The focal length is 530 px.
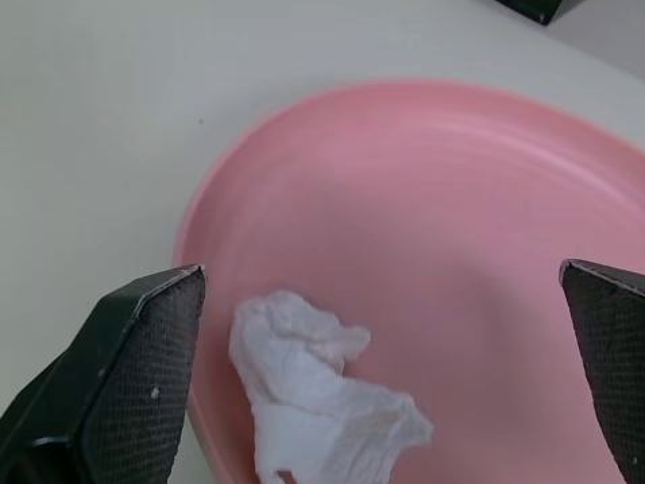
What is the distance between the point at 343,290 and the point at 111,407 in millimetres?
117

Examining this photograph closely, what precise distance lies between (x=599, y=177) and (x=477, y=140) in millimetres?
55

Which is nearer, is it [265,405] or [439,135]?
[265,405]

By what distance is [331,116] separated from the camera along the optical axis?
205 millimetres

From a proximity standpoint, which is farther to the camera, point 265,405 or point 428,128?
point 428,128

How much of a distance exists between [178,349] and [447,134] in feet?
0.56

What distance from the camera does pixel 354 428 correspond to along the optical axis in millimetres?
134

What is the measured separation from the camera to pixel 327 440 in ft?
0.43

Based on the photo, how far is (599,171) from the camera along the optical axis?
0.23m

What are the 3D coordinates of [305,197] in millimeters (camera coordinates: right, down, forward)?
(-6, -16, 191)

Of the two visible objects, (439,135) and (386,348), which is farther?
(439,135)

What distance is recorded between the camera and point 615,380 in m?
0.08

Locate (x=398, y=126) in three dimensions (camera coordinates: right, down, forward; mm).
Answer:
(31, -47, 219)

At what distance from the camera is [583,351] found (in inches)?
3.72

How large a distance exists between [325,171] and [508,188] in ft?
0.27

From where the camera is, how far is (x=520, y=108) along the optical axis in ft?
0.75

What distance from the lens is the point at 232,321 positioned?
14.9 cm
